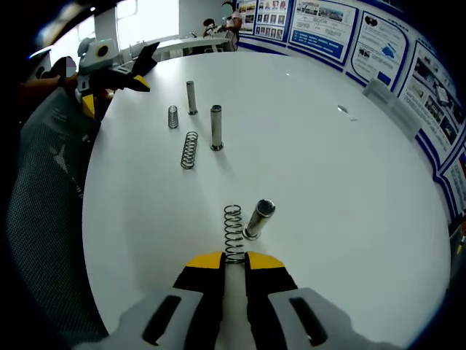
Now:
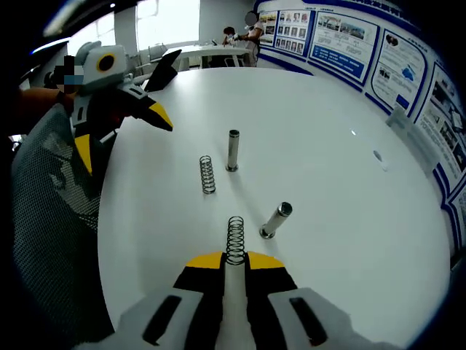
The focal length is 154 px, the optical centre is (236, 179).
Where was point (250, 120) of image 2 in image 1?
[214, 85]
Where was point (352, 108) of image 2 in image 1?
[321, 78]
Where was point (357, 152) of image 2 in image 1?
[317, 103]
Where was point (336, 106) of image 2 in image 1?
[303, 75]
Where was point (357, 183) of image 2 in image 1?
[313, 122]
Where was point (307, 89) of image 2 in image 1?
[276, 64]
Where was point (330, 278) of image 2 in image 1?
[286, 187]
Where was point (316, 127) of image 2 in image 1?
[275, 86]
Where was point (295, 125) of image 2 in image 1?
[254, 86]
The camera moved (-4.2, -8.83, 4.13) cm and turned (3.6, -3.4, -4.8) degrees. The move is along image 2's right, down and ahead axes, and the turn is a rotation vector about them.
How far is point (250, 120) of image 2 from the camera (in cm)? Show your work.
Same point in image 1: (214, 85)
Lens distortion: too large to triangulate
Estimated depth ≈ 28.7 cm
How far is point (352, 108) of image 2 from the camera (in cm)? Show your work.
Same point in image 1: (321, 78)
Lens distortion: too large to triangulate
Estimated depth ≈ 47.4 cm
